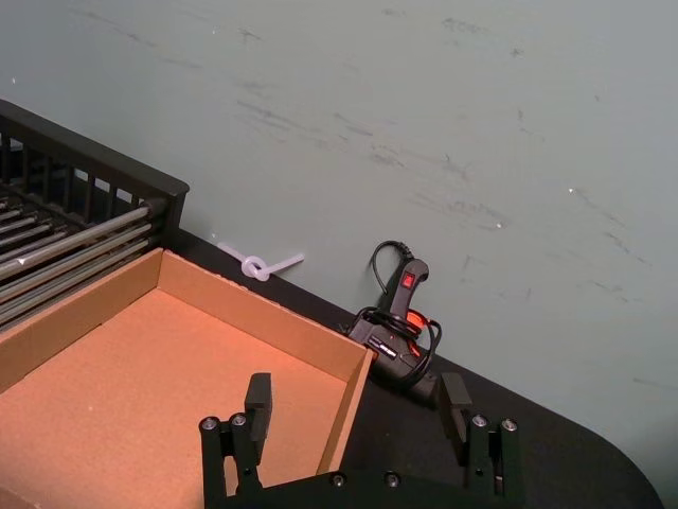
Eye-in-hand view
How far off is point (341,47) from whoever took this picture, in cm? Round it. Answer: 36
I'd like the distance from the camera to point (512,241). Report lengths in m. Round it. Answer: 0.37
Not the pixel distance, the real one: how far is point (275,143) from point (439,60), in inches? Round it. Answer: 7
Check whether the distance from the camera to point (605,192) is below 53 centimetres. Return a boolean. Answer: True
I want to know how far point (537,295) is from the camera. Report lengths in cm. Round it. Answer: 38
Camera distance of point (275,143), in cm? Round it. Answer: 41
